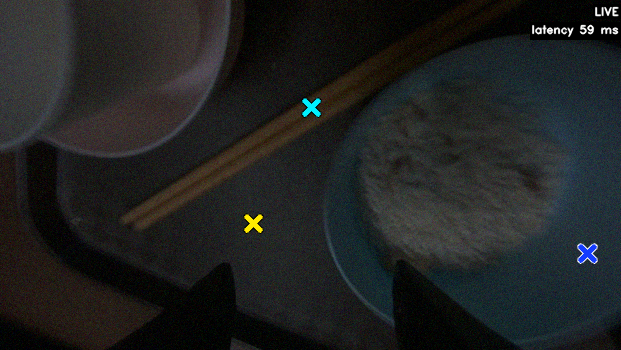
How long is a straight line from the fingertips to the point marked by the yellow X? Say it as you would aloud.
four inches

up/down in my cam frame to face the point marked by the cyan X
up

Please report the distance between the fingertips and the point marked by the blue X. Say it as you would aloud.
six inches

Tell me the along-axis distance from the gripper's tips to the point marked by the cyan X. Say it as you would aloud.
three inches

